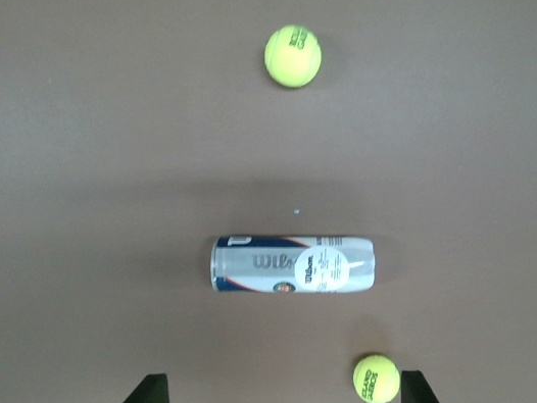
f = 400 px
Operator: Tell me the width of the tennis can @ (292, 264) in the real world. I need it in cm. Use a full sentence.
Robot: The breadth of the tennis can @ (292, 264) is about 7.1 centimetres.
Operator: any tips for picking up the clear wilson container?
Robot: grip it gently around the middle across its narrow side, since it could roll or get squashed.
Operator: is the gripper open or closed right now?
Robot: it's open
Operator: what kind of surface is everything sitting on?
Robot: it's a plain, smooth grayish-brown surface.
